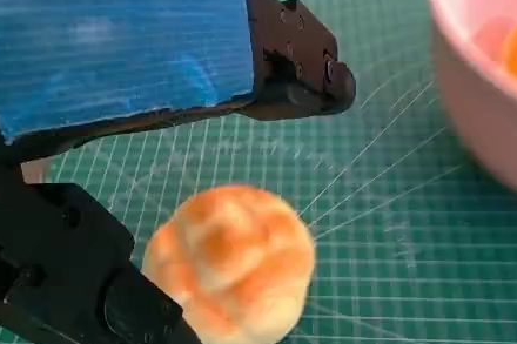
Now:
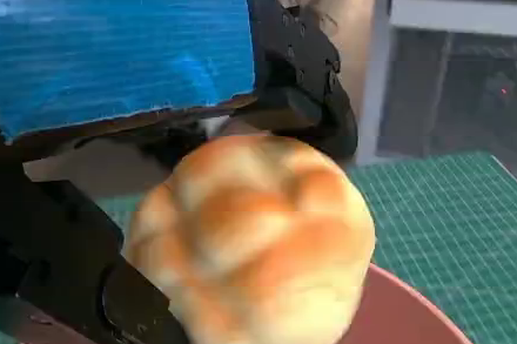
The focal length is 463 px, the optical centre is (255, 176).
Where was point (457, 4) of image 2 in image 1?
out of view
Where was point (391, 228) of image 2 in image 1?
out of view
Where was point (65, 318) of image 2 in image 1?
on the gripper
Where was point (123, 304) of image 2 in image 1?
on the gripper
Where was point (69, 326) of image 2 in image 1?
on the gripper
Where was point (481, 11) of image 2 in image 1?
out of view
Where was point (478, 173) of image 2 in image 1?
out of view
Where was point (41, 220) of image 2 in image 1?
on the gripper
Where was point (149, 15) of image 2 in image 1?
on the gripper
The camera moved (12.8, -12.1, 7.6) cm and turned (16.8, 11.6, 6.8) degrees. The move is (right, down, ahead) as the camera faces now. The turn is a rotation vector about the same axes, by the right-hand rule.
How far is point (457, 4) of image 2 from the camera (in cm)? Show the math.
Same point in image 1: out of view, so can't triangulate
Estimated depth ~ 90.8 cm
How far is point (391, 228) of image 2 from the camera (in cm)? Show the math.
Same point in image 1: out of view, so can't triangulate
Estimated depth ~ 37.3 cm
